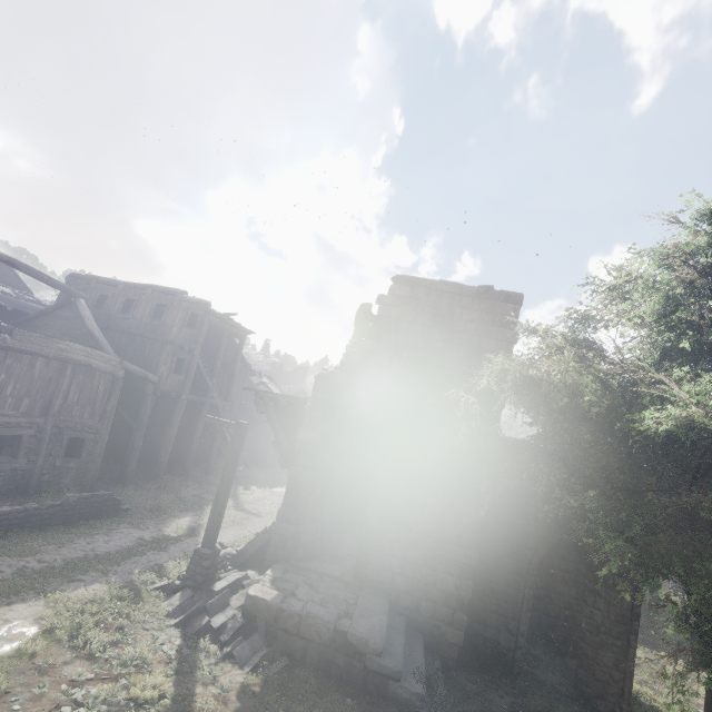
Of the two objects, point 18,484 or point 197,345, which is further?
point 197,345

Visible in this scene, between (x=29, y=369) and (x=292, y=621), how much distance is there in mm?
13102

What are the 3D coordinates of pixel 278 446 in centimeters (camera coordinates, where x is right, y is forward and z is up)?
(-259, 1191, -303)

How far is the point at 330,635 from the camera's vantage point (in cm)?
823

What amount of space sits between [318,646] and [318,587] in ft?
5.30

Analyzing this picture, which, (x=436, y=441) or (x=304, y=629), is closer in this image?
(x=304, y=629)

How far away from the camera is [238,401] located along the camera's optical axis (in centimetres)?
3095

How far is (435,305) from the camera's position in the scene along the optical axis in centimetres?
1175

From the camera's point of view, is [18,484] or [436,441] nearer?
[436,441]

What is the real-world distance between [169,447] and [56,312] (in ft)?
30.6

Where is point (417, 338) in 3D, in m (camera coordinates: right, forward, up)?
(2.02, 11.62, 0.56)

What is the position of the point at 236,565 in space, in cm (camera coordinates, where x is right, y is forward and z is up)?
(-381, 1133, -667)

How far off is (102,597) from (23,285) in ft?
101

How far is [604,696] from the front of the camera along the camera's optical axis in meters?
10.0

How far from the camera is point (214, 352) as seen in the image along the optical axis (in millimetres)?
26844

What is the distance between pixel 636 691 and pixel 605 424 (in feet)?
42.2

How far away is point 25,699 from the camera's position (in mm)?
5508

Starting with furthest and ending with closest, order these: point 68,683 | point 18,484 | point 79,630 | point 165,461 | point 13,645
point 165,461, point 18,484, point 79,630, point 13,645, point 68,683

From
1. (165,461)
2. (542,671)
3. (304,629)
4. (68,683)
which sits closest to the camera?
(68,683)

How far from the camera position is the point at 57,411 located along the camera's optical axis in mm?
14328

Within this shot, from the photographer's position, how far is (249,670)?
24.4 feet

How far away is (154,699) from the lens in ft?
19.9

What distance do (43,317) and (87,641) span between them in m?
18.0
